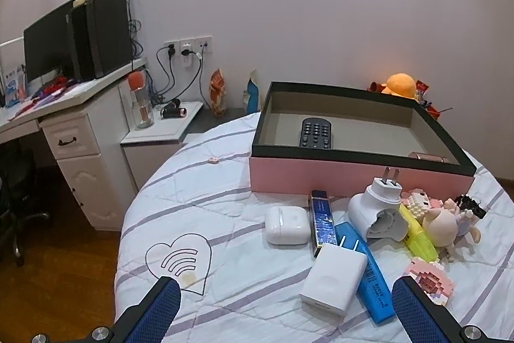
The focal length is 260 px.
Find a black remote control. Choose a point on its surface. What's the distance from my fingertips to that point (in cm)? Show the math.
Where the fingertips would meet: at (283, 271), depth ≈ 13.1 cm
Black remote control: at (316, 130), depth ≈ 35.8 cm
Ahead = object depth − fingertip depth = 35.8 − 13.1 = 22.7 cm
Right of the fingertips ≈ 4.7 cm
Down from the fingertips ≈ -14.1 cm
Total distance = √(ahead² + right² + down²) = √(22.7² + 4.7² + (-14.1)²) = 27.1 cm
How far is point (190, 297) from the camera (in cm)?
18.9
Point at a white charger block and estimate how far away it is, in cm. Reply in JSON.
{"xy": [332, 280], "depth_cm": 18.5}
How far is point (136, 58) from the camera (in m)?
1.003
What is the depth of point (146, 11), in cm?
84.6
